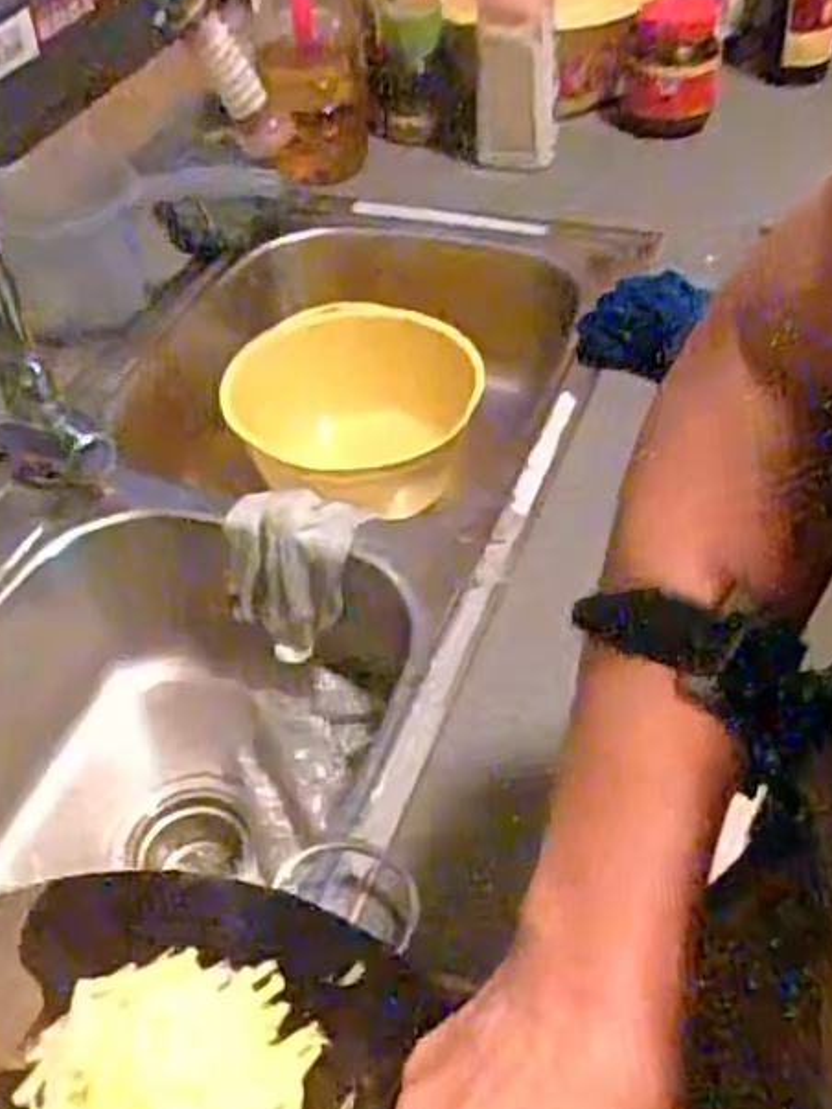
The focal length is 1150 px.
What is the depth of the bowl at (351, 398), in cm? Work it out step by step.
Endpoints: (217, 396), (483, 396)
True size ≈ 23.4 cm
Size in pixels = 483 − 217 = 266 px
Distance from the camera = focal length × true size / size in pixels = 1150 × 23.4 / 266 = 101.2 cm
